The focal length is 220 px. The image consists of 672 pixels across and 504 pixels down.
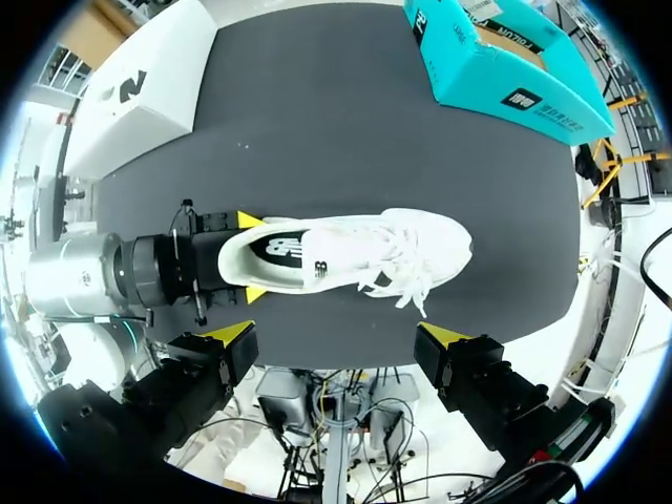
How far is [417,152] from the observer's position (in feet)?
0.912

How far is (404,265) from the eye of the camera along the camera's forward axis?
217 millimetres

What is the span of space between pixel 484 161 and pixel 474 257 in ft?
0.501

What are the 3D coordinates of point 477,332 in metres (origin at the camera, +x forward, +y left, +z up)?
(0.302, -0.235, -0.143)

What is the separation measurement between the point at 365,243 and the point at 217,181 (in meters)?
0.248

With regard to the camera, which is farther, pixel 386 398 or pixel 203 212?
pixel 386 398

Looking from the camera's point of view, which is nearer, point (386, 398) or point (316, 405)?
point (386, 398)

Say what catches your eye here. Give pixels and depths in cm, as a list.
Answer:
- shoe (347,252): 20.1 cm

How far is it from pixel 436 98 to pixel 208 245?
1.380 feet

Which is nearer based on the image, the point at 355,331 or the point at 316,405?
the point at 355,331

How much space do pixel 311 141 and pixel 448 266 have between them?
0.790 ft

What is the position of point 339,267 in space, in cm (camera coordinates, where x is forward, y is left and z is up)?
(20.1, -0.2, -1.8)

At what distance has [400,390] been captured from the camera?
82.2cm

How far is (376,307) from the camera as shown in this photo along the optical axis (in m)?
0.303

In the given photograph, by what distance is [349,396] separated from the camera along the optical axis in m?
0.960

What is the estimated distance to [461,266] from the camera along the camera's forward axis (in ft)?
0.788

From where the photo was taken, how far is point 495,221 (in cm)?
28.1

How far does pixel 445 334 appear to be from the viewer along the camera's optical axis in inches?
3.57
